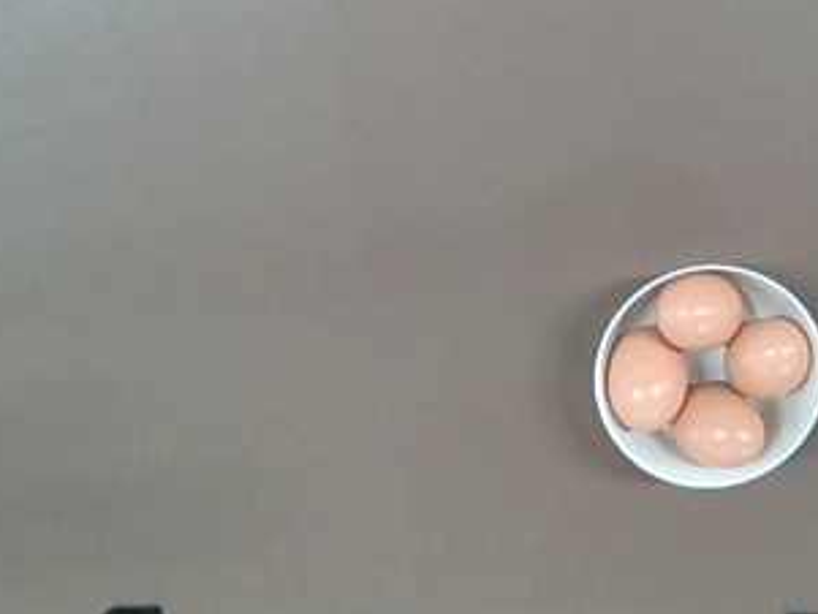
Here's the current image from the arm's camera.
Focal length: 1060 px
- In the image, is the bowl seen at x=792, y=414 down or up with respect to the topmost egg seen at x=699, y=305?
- down
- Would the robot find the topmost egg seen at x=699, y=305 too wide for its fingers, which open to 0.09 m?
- nope
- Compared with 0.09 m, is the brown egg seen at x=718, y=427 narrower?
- yep
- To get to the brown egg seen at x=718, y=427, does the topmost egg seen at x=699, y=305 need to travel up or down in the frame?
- down
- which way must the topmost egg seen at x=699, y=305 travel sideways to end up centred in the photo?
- left
